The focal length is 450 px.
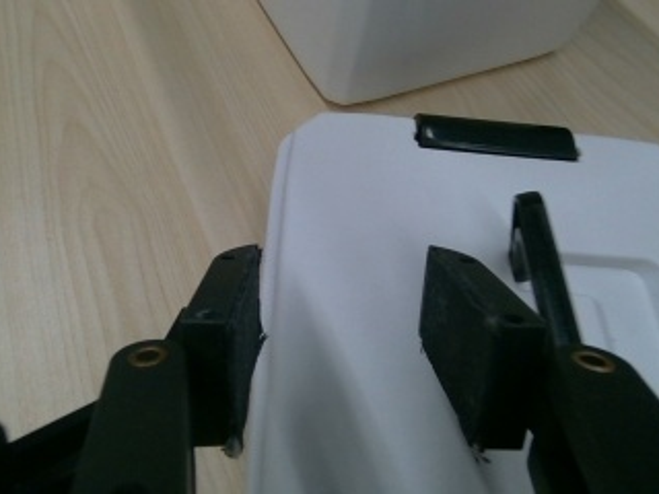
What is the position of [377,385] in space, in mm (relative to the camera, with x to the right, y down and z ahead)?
(14, 42, 136)

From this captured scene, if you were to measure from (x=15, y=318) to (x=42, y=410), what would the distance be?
0.118ft

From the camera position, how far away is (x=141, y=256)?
0.562 feet

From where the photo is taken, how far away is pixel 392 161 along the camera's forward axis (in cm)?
17.7

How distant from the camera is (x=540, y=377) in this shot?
73 millimetres

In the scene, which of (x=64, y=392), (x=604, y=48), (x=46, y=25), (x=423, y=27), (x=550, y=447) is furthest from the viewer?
(x=604, y=48)

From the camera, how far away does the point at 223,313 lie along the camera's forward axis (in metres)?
0.074

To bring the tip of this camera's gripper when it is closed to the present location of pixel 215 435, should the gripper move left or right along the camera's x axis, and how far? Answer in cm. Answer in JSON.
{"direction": "left", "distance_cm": 2.1}

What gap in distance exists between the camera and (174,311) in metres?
0.163

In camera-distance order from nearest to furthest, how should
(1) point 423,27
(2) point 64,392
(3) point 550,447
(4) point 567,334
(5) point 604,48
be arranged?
(3) point 550,447 < (4) point 567,334 < (2) point 64,392 < (1) point 423,27 < (5) point 604,48

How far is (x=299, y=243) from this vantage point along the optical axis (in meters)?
0.155

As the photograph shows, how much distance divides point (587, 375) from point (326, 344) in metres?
0.083

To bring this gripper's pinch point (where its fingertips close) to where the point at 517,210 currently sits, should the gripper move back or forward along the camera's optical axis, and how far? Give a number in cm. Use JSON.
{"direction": "forward", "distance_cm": 1.9}

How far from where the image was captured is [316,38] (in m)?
0.202

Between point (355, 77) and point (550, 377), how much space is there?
167 mm

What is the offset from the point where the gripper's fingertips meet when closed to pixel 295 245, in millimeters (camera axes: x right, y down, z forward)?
(-13, -7, 41)

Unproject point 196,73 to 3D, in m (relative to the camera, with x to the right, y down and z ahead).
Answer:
(-0.067, -0.088, 0.221)

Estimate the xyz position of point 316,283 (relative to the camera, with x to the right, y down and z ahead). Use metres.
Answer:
(-0.005, 0.012, 0.149)

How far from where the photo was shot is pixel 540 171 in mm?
186

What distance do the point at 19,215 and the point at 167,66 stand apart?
0.102 meters

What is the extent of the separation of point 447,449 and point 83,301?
13.4 cm

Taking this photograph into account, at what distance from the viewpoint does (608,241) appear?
0.175 meters

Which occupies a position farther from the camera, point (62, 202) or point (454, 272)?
point (62, 202)

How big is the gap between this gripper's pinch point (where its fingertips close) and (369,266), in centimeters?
4.4

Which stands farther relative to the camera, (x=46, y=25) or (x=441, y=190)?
(x=46, y=25)

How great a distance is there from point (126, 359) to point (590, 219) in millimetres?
175
